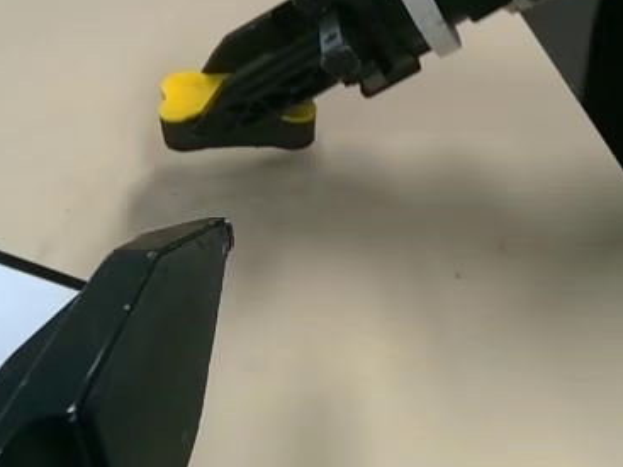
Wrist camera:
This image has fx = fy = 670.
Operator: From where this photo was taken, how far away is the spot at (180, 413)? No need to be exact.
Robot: 3 inches
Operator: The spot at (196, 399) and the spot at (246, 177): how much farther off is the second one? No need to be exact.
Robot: 10 inches
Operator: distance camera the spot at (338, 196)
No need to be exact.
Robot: 12 inches
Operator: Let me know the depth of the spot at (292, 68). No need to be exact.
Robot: 10 inches
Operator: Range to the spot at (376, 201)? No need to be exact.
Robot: 12 inches
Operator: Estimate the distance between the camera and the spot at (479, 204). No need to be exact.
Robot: 12 inches
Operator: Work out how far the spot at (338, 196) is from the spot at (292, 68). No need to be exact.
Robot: 3 inches
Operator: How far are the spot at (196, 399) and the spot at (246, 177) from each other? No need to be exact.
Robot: 10 inches
